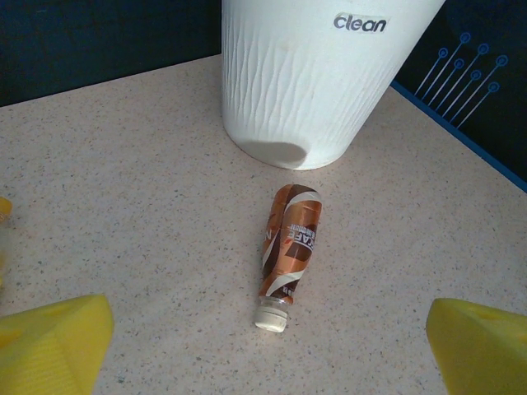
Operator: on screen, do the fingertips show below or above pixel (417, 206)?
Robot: below
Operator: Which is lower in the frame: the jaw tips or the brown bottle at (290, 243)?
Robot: the jaw tips
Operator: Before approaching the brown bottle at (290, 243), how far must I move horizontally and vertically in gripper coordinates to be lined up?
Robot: right by 2.4 cm, down by 12.9 cm
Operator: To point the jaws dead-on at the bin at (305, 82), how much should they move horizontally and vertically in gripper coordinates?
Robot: right by 3.8 cm, up by 2.6 cm
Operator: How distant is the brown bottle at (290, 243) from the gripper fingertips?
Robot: 25.6 cm
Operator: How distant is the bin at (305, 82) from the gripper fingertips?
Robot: 30.0 cm
